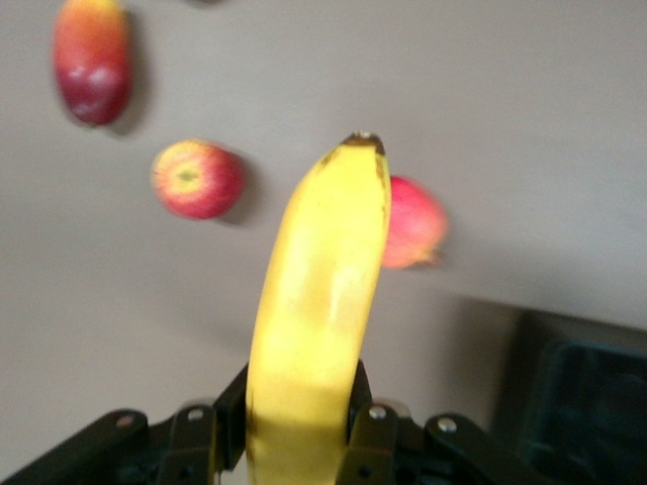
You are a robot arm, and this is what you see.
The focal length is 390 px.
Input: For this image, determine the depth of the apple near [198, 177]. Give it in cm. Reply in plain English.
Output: The apple near [198, 177] has a depth from the camera of 33.4 centimetres.
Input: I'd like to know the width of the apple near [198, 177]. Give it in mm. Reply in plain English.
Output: The span of the apple near [198, 177] from edge to edge is 75 millimetres.
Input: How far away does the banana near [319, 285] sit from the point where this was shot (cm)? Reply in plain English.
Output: In this image, the depth of the banana near [319, 285] is roughly 11.8 centimetres.
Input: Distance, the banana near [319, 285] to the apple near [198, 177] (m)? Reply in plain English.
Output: A straight line from the banana near [319, 285] to the apple near [198, 177] would be 0.252 metres long.
